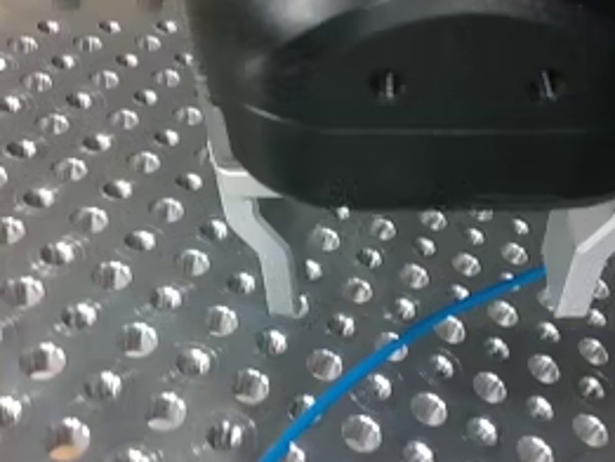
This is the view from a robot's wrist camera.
In this image, the depth of the spot at column 288, row 361 is roughly 176 mm.
In this image, the depth of the spot at column 118, row 168 is roughly 211 mm.
In this image, the depth of the spot at column 78, row 404 is roughly 157 mm.
